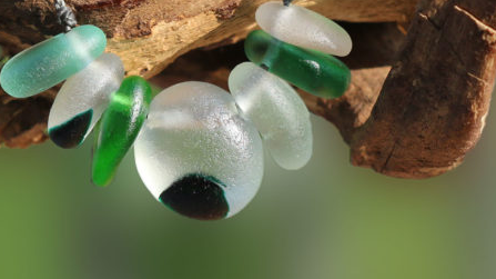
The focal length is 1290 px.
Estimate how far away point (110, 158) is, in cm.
20.5
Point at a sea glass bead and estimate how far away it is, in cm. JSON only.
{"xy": [199, 151], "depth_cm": 20.1}
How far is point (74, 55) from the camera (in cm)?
19.8
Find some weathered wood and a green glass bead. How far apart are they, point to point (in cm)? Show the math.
Weathered wood: pixel (461, 20), depth ≈ 19.1 cm
Green glass bead: pixel (299, 65), depth ≈ 20.7 cm
Offset across the image ≈ 2.4 cm
Depth offset = 20.7 − 19.1 = 1.6 cm
Distance = √(offset across the image² + depth offset²) = √(2.4² + 1.6²) = 2.9 cm
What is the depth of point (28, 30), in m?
0.209
